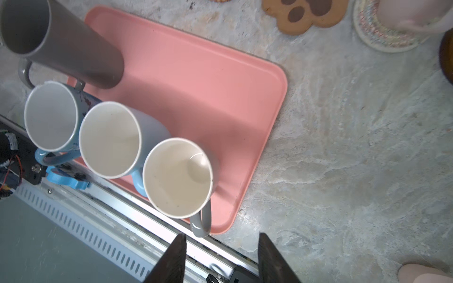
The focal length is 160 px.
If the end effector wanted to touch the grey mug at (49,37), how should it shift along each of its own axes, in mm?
It's 204 mm to the left, 116 mm up and 161 mm forward.

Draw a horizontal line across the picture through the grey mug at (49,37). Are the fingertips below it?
Yes.

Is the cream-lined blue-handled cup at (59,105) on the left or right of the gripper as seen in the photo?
Should be left.

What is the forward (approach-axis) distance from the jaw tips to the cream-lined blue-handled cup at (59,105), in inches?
6.3 in.

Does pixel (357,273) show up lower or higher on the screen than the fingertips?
In the photo, pixel (357,273) appears lower than the fingertips.

